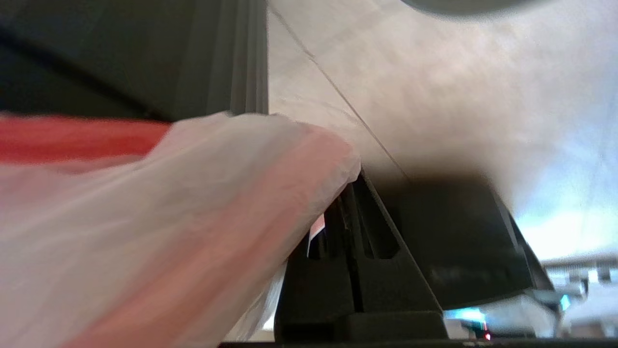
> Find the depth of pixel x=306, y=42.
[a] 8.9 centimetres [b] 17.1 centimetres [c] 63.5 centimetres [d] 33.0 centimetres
d
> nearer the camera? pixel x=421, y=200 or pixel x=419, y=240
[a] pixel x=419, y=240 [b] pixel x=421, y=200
a
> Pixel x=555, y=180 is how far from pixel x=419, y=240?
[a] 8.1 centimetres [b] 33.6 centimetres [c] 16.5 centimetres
b
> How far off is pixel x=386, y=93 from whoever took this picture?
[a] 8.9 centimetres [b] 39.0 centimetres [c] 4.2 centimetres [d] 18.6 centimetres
b
